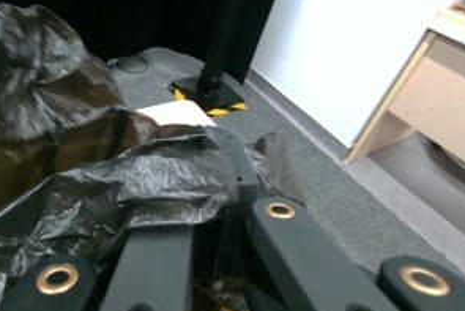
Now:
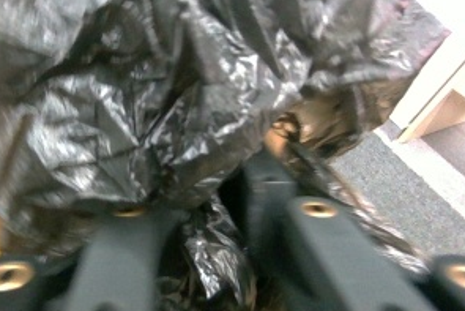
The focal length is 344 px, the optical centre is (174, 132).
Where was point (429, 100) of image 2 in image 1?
[369, 120]
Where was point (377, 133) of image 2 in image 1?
[327, 154]
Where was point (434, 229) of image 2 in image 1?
[385, 240]
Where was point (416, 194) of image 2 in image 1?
[367, 209]
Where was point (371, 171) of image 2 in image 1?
[325, 189]
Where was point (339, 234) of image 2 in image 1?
on the gripper
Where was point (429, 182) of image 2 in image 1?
[377, 196]
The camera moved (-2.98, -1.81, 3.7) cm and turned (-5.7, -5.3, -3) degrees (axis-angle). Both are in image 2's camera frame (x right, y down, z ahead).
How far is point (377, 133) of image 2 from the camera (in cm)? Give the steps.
Same point in image 1: (327, 154)
Lens distortion: small
With the camera's turn undone = (327, 154) rotated by (5.7, 5.3, 3) degrees = (366, 129)
Shift in x = 366 - 377 = -11 px
Pixels from centre = 366 - 174 = 192 px
Depth = (focal length * move right - pixels from centre * move ahead) / shift = (344 * (-2.98) - 192 * 3.7) / (-11) = (-1025.12 - 710.4) / (-11) = -1735.52 / (-11) = 157.8 cm
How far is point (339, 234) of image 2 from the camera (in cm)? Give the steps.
Same point in image 1: it moves with the camera, so can't triangulate
Depth by eye ≈ 6.2 cm
